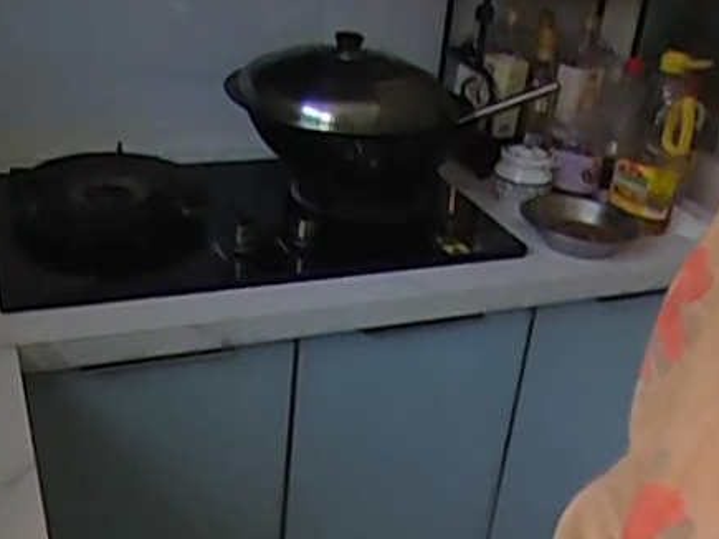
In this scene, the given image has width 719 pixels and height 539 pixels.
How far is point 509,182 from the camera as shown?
1571 mm

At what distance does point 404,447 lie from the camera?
150.0 centimetres

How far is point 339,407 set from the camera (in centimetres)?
138.0

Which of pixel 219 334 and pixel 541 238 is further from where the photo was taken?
pixel 541 238

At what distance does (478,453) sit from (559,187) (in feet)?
1.57

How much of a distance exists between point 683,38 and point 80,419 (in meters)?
1.16

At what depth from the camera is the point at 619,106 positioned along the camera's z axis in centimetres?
173.2

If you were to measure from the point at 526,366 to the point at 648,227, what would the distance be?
30.3 centimetres

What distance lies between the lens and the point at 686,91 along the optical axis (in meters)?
1.51

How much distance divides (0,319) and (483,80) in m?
0.95

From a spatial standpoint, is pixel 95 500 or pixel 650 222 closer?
pixel 95 500

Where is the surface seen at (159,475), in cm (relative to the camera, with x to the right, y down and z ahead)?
(-28.7, 29.5, 133.9)

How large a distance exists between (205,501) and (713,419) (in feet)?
3.97

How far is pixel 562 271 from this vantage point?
1.44 meters

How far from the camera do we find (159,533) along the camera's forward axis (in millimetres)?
1396

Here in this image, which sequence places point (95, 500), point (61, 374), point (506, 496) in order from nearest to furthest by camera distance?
point (61, 374)
point (95, 500)
point (506, 496)

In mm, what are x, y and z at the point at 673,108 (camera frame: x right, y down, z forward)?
(504, -259, 1500)

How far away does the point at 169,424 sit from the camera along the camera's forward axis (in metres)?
1.28

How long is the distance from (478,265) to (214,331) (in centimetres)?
42.3

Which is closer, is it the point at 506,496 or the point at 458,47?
the point at 506,496

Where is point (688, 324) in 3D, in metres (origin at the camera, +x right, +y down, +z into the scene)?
(0.108, 0.018, 0.307)

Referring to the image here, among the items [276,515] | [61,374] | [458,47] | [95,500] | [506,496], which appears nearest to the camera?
[61,374]

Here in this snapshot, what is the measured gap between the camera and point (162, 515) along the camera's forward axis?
138.1 centimetres
